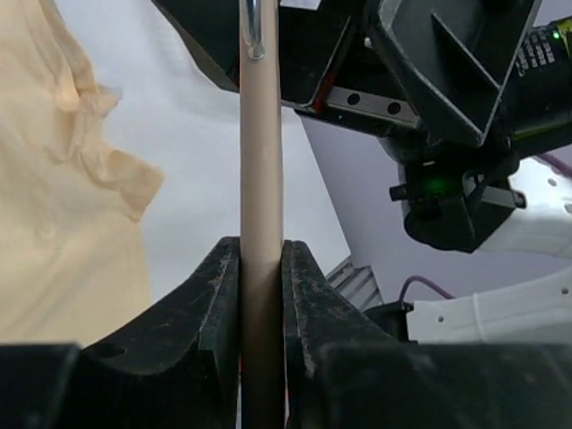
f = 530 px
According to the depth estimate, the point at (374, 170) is 86.8 cm from the camera.
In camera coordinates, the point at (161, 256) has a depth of 48.4 cm.
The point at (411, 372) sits 3.3 cm from the camera.
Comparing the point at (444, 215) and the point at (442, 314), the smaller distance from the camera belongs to the point at (444, 215).
